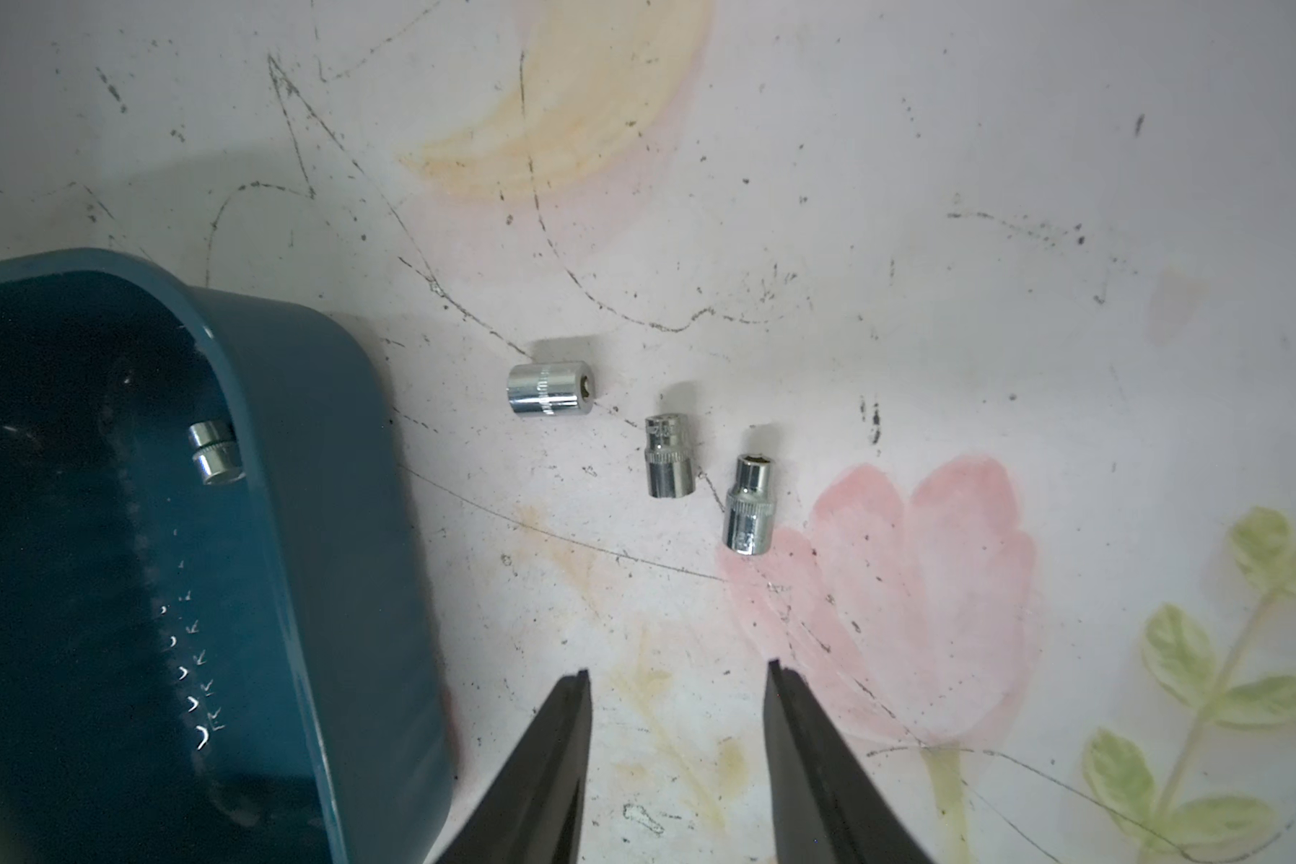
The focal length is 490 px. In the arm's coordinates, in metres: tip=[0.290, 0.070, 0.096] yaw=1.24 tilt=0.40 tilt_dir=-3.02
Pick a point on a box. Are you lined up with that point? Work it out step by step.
Box: at (309, 488)
Spot straight below the gripper: (716, 546)
Error right in the image ≈ -0.117 m
Error up in the image ≈ 0.026 m
Image right, in the arm's axes = (cos(yaw), sin(yaw)) = (cos(1.24), sin(1.24)) = (0.325, 0.946)
Image up, in the arm's axes = (-sin(yaw), cos(yaw)) = (-0.946, 0.325)
Move = error right × image right + error up × image up = -0.117 × (0.325, 0.946) + 0.026 × (-0.946, 0.325) = (-0.063, -0.102) m
Target = tip + move = (0.290, 0.070) + (-0.063, -0.102) = (0.227, -0.032) m
Length of the move = √((-0.063)² + (-0.102)²) = 0.120 m
Lined up (within 0.02 m)? 0.120 ≥ 0.02, so no
